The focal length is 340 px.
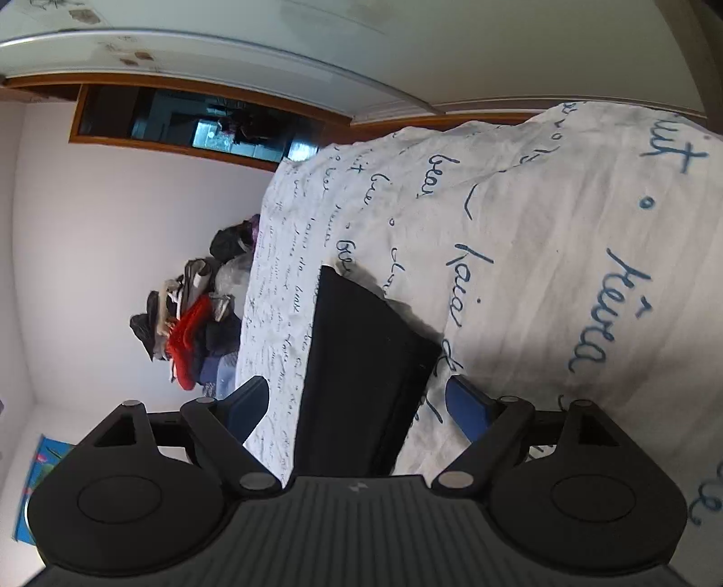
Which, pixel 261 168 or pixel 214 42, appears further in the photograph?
pixel 261 168

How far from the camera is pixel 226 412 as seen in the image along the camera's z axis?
0.294ft

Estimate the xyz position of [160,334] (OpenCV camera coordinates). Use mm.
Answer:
(-1459, 215, 2157)

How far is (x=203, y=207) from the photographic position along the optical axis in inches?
92.15

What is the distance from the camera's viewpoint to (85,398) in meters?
2.411

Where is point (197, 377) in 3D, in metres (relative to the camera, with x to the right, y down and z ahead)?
(-1.150, 0.511, 2.156)

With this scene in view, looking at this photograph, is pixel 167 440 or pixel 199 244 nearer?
pixel 167 440

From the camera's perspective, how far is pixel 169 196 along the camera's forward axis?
2.208m

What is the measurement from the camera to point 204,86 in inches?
45.36

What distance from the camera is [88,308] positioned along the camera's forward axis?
7.203 feet

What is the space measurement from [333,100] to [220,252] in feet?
5.183

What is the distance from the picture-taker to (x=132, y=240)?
2196 millimetres

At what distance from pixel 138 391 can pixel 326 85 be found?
3.034 m

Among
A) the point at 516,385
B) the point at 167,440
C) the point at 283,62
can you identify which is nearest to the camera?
the point at 167,440

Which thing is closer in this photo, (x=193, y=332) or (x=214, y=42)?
(x=214, y=42)

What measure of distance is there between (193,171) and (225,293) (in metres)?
1.000

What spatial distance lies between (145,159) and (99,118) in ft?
2.647

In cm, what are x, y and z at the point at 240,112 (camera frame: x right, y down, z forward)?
(-141.8, -227.7, 335.1)

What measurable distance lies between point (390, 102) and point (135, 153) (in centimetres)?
214.2

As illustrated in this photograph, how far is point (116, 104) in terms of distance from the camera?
2143 mm

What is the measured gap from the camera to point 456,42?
16.37 inches

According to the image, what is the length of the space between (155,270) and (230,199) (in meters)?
0.842

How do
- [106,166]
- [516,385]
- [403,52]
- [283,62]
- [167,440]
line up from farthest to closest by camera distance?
[106,166] → [283,62] → [403,52] → [516,385] → [167,440]
